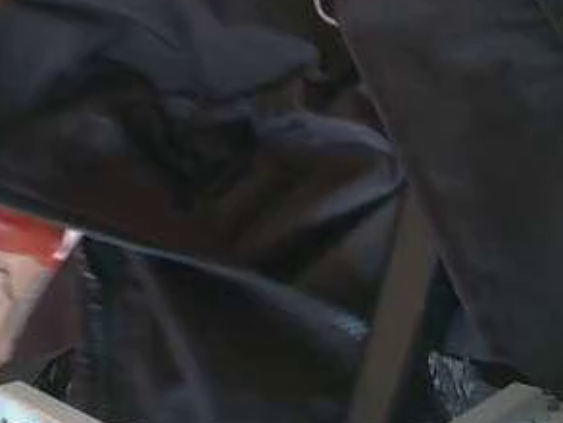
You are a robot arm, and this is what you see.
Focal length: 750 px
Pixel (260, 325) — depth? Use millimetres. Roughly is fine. 295
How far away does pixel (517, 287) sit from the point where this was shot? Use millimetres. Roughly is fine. 243
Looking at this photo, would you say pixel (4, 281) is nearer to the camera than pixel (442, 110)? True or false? false
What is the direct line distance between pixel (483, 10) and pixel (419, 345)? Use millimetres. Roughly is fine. 121
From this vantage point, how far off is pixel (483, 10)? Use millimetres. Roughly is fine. 276
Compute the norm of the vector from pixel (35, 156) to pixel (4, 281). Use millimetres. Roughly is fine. 1951
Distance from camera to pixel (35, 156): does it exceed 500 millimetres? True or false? false
